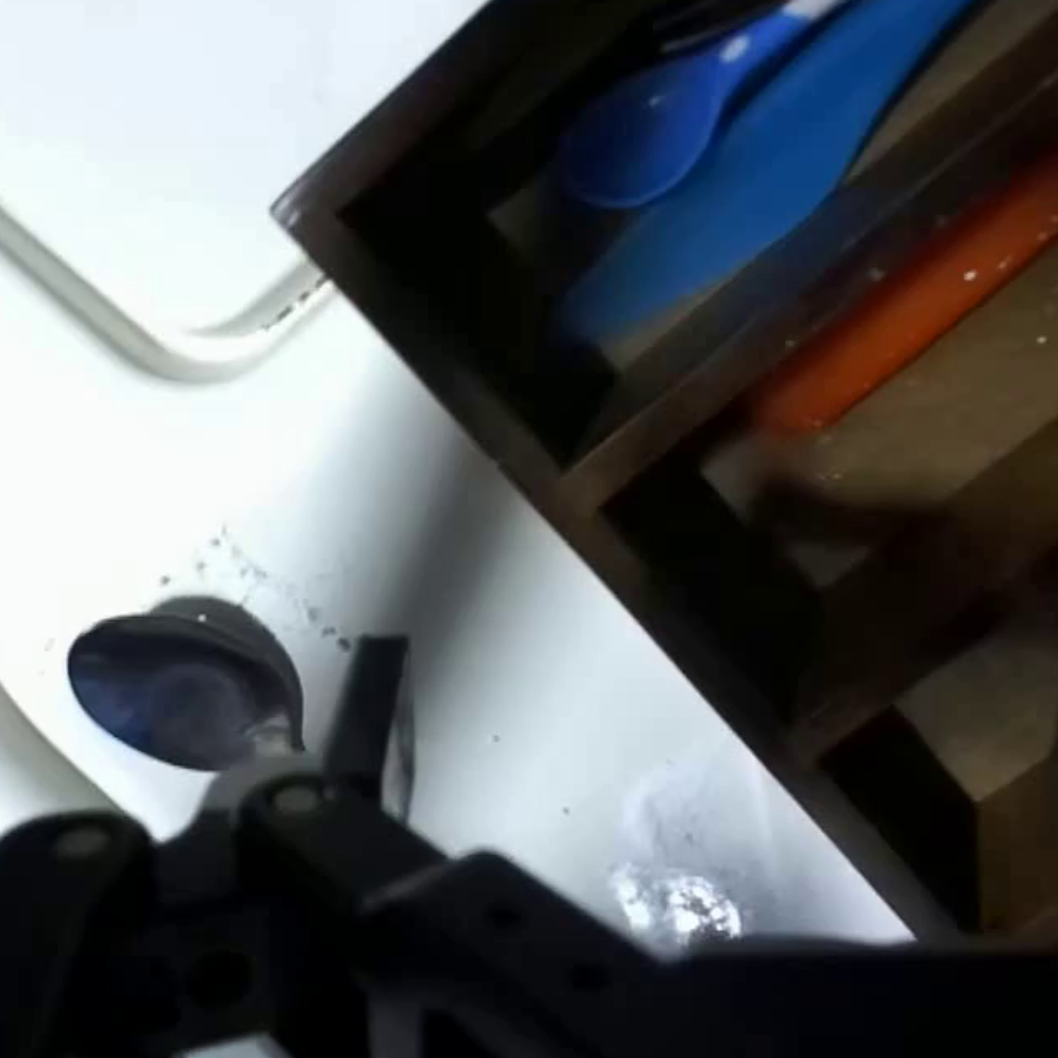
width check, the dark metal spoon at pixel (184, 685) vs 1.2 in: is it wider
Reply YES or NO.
YES

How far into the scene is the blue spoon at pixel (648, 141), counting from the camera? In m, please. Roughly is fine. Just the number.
0.23

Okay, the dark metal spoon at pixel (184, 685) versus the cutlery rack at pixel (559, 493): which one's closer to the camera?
cutlery rack

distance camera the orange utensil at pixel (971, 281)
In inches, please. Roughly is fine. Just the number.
10

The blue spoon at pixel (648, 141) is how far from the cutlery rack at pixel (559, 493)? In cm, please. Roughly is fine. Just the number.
7

